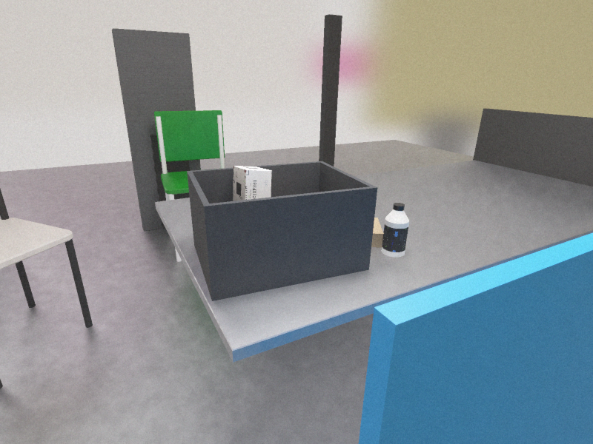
**Question:** Depth estimate for the bottle at (395, 231), please. Round it.
**Answer:** It's 0.97 m away.

**Question:** Let me know the depth of the box at (251, 183). Round it.
**Answer:** Its depth is about 0.85 m.

**Question:** How far is the spot at pixel (323, 434) located from the bottle at (395, 231)? Round it.
**Answer:** approx 0.70 m

**Question:** I need the actual distance from the spot at pixel (158, 423) to the box at (251, 183), not the on-screen one. Round it.
**Answer:** Estimated: 0.89 m.

**Question:** Length of the straight line joining the spot at pixel (401, 193) and the spot at pixel (360, 228)? Round it.
**Answer:** My estimate is 0.75 m.

**Question:** Roughly how far is the spot at pixel (557, 163) from the spot at pixel (138, 139) in the actual scene? Round it.
**Answer:** Close to 2.45 m.

**Question:** depth of the spot at pixel (323, 434) relative to the spot at pixel (280, 282), how much more
Round it.
**Answer:** About 0.32 m.

**Question:** From this vantage point, how far off is the spot at pixel (158, 423)? Round it.
**Answer:** It's about 1.18 m away.

